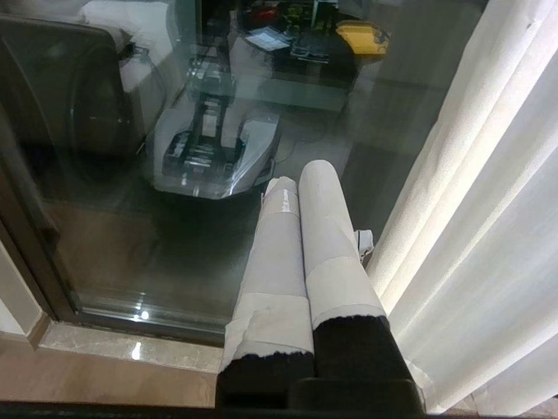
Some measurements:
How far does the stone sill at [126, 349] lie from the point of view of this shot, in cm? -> 114.0 cm from the camera.
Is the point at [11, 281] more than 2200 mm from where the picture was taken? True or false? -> False.
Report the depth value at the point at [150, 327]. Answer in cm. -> The camera is 115.9 cm from the point at [150, 327].
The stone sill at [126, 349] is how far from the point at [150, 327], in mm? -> The distance is about 97 mm.
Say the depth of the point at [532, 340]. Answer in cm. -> The depth is 73.1 cm.
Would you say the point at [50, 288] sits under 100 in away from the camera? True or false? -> True.
